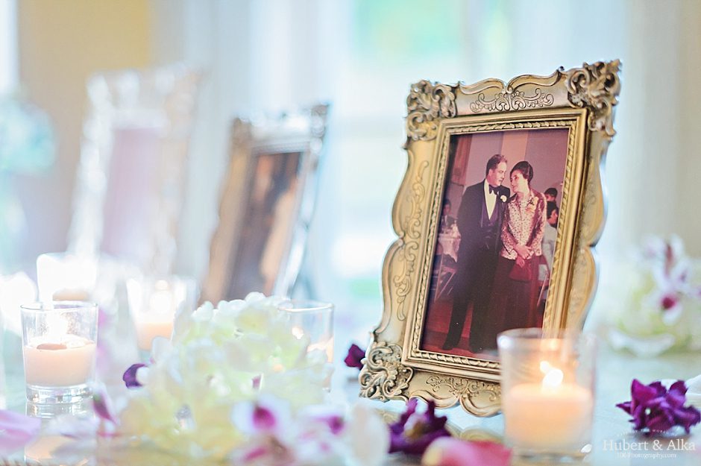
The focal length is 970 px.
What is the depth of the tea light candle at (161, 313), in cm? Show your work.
Endpoints: (148, 278), (148, 350)
Physical size ≈ 6.5 cm
Size in the image = 350 - 278 = 72 px
Depth = focal length · physical size / size in the image = 970 · 6.5 / 72 = 87.6 cm
